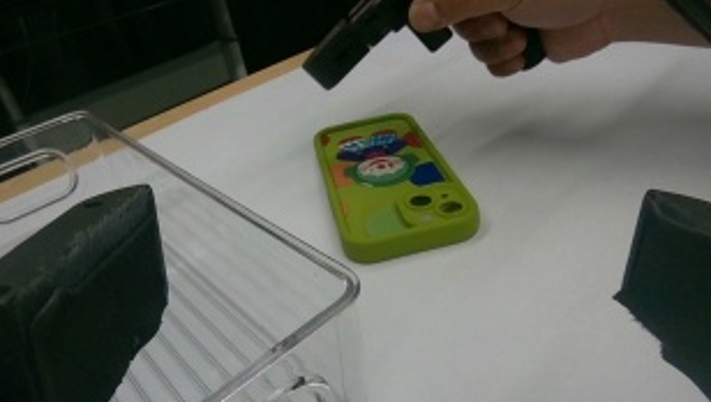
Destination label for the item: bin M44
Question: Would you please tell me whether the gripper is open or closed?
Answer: The gripper is open.

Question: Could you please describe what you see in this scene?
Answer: A green case with a colorful cartoon design lies on a white surface, next to a clear plastic container. A hand holding a dark object reaches in from the top, and two dark gripper fingers are visible at the left and right edges.

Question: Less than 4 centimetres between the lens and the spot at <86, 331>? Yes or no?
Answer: No

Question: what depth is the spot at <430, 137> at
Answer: Approx. 37.4 centimetres

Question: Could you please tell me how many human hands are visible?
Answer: One hand.

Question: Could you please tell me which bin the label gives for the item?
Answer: The label gives bin M44.

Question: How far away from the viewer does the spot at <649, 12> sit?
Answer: Approx. 27.5 centimetres

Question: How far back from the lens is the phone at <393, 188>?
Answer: Approx. 30.2 centimetres

